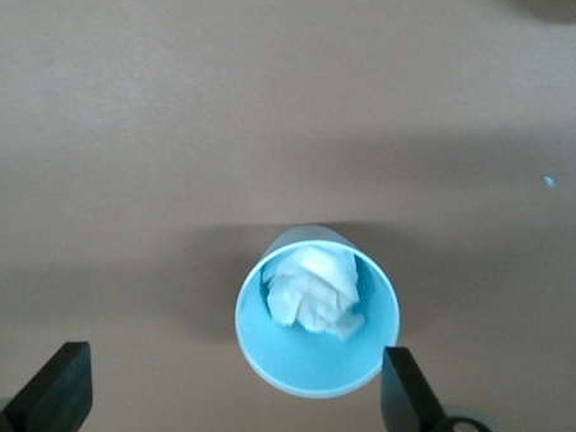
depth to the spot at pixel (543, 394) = 33 centimeters
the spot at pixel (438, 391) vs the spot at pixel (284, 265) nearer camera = the spot at pixel (284, 265)
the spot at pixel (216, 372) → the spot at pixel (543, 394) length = 21 centimeters
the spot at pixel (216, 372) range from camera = 33 centimeters
